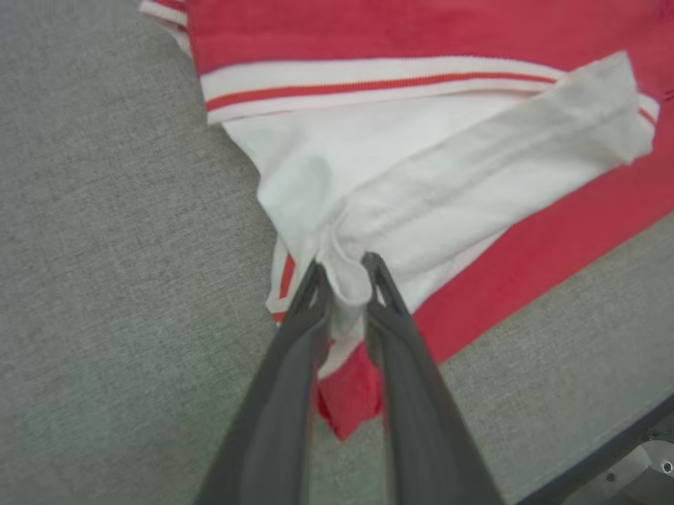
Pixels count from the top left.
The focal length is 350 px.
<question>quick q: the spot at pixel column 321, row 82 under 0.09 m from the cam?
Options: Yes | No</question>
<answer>No</answer>
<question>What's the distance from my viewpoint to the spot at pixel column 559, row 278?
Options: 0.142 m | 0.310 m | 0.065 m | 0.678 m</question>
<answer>0.142 m</answer>
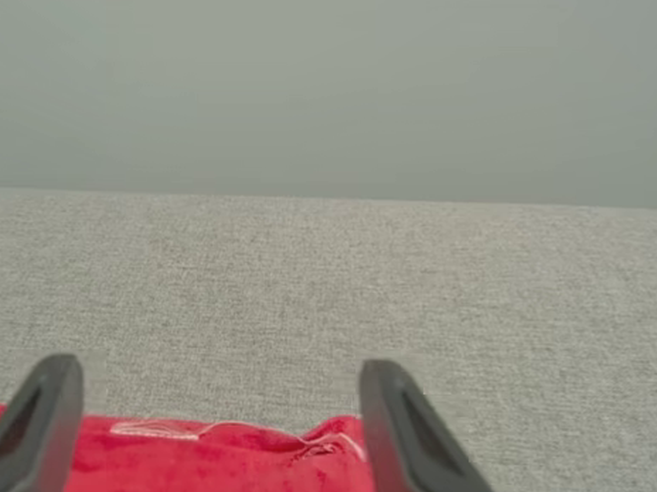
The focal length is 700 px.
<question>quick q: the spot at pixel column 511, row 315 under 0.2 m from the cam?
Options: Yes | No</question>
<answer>No</answer>
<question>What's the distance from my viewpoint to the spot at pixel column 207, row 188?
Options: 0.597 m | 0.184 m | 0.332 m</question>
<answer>0.597 m</answer>
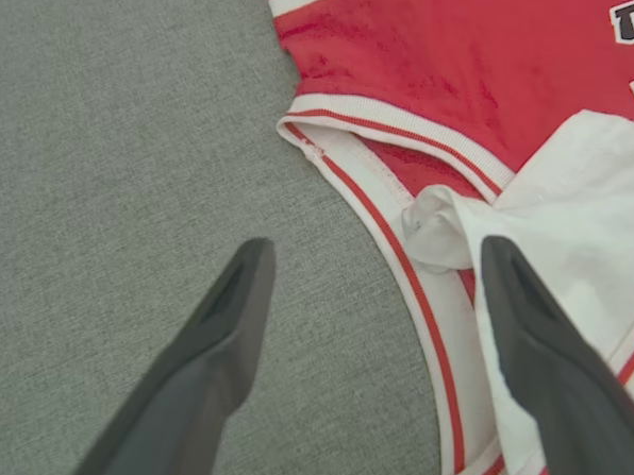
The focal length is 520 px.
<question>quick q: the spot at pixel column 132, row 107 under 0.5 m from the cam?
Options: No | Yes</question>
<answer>Yes</answer>
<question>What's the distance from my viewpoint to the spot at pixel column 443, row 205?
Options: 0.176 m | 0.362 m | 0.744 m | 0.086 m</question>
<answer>0.176 m</answer>
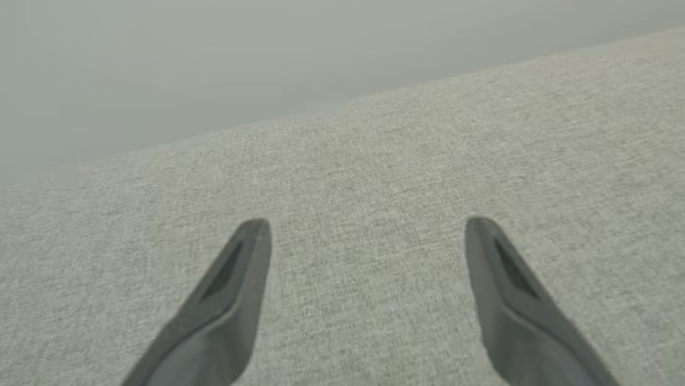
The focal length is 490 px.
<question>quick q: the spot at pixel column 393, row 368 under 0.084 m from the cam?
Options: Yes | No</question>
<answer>No</answer>
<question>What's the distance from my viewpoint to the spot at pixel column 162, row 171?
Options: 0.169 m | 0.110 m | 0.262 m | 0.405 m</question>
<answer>0.262 m</answer>
